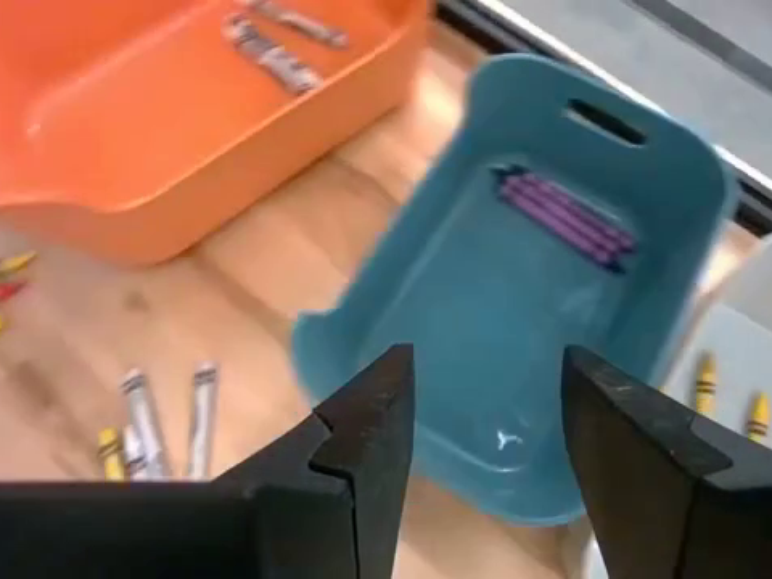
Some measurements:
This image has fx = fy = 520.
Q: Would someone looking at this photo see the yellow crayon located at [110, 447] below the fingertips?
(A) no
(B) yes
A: B
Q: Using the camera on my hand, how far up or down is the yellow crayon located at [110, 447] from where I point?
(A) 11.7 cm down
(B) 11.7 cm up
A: A
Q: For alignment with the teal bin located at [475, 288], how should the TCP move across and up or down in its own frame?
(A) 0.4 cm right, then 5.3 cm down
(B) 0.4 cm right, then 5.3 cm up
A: A
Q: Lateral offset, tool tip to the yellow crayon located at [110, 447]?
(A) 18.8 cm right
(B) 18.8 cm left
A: B
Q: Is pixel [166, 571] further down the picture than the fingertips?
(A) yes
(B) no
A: A
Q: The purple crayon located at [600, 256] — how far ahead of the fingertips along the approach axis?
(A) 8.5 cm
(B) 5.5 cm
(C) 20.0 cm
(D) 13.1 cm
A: C
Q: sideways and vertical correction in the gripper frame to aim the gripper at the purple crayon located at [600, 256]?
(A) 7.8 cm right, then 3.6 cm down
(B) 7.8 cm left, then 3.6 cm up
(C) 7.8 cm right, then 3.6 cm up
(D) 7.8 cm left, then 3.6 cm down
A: A
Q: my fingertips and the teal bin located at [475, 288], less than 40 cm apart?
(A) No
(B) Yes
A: B
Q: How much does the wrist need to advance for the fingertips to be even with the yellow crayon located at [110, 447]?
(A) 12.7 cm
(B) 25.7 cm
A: A
